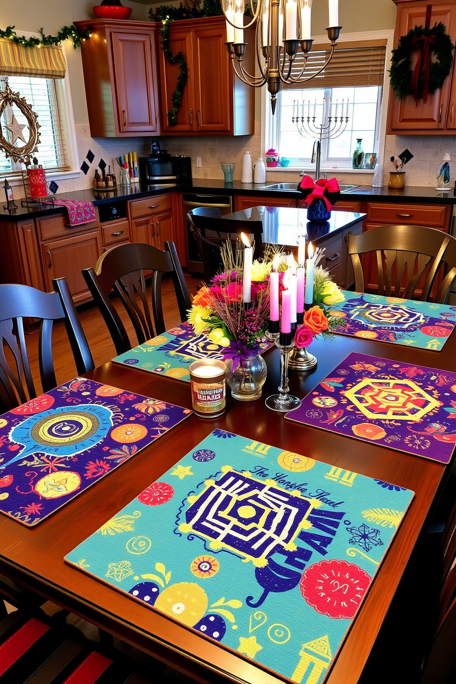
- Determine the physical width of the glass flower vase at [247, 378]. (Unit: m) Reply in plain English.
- 0.09 metres wide.
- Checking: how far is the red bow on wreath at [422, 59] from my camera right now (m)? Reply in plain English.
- The depth is 4.07 metres.
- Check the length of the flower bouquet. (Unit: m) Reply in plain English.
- It's about 0.35 metres long.
